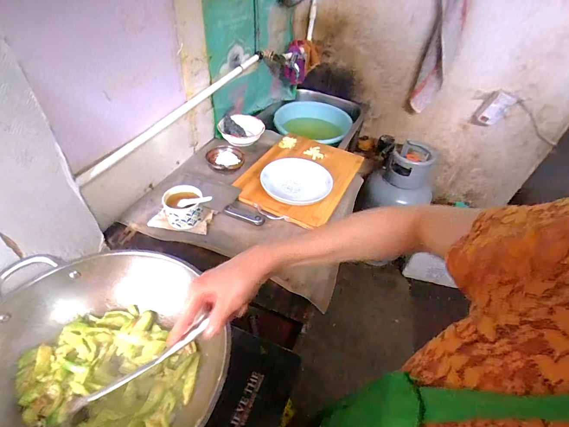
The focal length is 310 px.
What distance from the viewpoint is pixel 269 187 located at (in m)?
0.810

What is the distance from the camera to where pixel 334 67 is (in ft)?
4.272

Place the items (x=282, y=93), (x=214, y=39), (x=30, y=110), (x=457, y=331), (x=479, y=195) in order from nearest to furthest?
(x=457, y=331) → (x=30, y=110) → (x=214, y=39) → (x=282, y=93) → (x=479, y=195)

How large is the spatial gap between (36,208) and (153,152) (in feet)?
1.154

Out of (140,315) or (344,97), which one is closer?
(140,315)

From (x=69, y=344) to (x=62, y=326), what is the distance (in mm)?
39

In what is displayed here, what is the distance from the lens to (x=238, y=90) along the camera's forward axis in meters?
1.053

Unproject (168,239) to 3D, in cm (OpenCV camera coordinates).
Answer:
(-26.5, 5.9, 70.3)

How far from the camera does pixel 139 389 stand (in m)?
0.446

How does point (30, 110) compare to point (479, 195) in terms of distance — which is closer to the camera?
point (30, 110)

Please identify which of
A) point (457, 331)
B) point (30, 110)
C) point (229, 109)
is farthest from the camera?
point (229, 109)

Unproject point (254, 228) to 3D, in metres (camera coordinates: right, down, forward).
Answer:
(-0.076, 0.037, 0.763)

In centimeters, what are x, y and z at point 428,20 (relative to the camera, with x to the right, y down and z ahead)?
(69.1, -92.8, 146.9)

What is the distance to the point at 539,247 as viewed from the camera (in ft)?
0.697

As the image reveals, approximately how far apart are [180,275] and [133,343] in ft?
0.424

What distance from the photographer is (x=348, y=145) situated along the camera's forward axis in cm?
149.4

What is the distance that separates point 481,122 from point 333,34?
741mm

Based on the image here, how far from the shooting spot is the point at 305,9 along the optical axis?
3.786ft

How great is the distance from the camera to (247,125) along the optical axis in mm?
1044

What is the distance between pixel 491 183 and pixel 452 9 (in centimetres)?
77.8

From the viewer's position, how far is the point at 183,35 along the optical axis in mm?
742

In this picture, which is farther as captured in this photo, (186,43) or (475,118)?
(475,118)

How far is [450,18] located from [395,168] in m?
0.619
